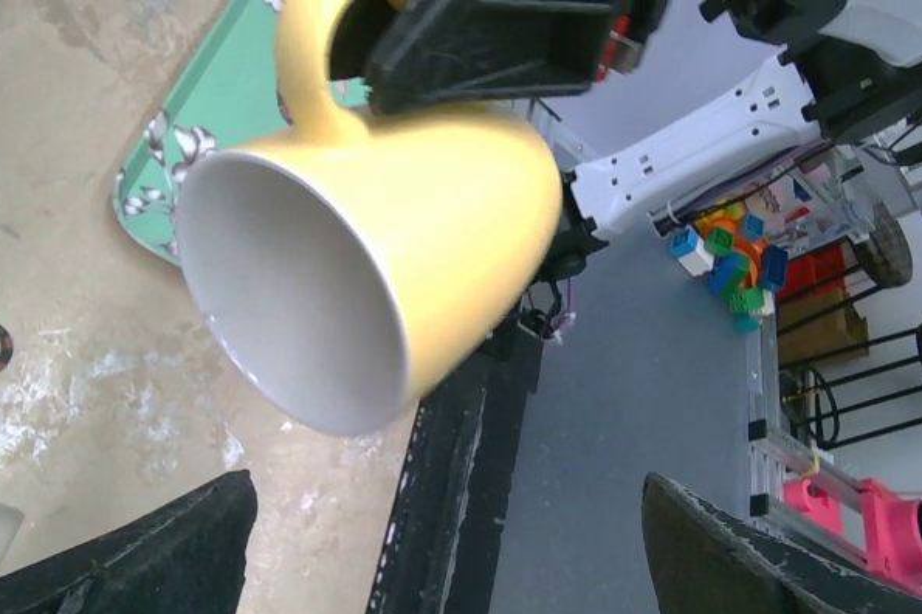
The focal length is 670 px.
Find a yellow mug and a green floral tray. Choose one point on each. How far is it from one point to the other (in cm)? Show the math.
Yellow mug: pixel (364, 225), depth ≈ 14.0 cm
Green floral tray: pixel (219, 109), depth ≈ 56.6 cm
Gap in the image plane ≈ 28.2 cm
Depth gap = 56.6 - 14.0 = 42.6 cm
Total distance = √(gap in the image plane² + depth gap²) = √(28.2² + 42.6²) = 51.1 cm
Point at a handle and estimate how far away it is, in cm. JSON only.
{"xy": [329, 124], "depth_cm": 14.5}
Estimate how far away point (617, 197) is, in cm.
57.5
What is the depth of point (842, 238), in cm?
113.7
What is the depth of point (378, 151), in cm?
15.6
